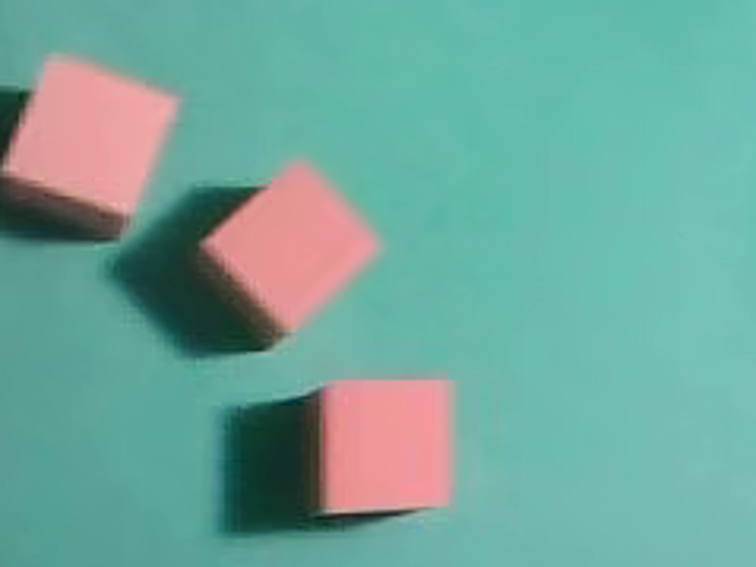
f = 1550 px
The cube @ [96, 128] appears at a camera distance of 36 centimetres.
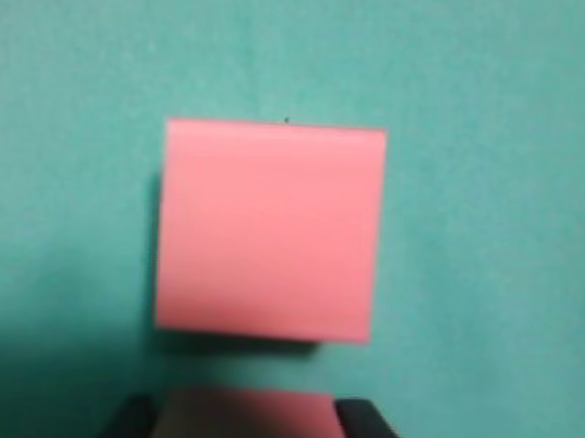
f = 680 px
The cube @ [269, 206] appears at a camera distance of 9 centimetres.
